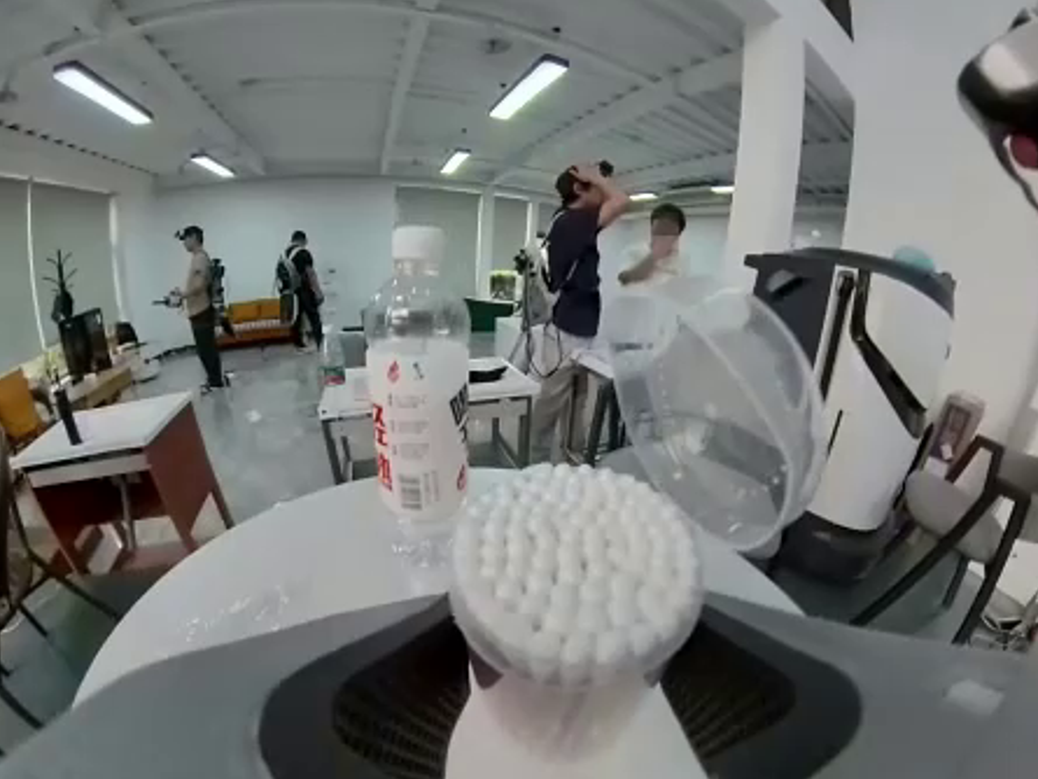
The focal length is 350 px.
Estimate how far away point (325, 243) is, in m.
4.547
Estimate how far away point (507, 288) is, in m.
5.551
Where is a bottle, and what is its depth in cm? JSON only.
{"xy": [416, 320], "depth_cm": 18.3}
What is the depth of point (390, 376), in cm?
18.3
